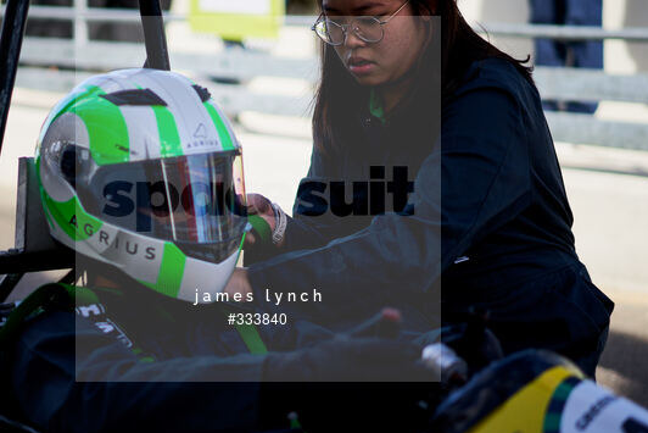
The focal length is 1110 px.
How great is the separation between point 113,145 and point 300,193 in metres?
0.96

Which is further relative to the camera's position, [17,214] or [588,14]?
[588,14]

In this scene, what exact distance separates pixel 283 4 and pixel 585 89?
228 cm

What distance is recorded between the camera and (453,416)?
5.71ft

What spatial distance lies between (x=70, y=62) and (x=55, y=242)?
5.82m

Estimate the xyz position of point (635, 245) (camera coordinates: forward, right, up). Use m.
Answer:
(5.58, 1.53, -0.14)

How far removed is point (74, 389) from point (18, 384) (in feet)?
0.58

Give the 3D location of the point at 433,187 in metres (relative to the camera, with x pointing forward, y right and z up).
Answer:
(2.45, 0.24, 0.06)

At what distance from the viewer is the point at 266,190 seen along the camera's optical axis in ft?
22.7

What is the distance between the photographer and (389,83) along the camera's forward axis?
278 cm

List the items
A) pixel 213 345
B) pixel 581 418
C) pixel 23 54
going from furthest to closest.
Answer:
pixel 23 54 → pixel 213 345 → pixel 581 418

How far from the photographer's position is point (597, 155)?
737 centimetres

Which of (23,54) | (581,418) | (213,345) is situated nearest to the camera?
(581,418)

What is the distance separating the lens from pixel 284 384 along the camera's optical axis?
6.26 feet

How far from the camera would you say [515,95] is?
257 cm

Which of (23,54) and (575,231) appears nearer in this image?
(575,231)

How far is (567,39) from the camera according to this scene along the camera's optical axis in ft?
20.2

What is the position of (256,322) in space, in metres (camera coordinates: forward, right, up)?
(2.52, -0.15, -0.24)

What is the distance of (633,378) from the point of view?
4246 mm

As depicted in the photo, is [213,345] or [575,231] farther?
[575,231]

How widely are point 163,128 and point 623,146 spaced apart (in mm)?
3981

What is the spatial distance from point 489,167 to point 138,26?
689 centimetres

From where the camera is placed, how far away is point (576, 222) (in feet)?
18.8
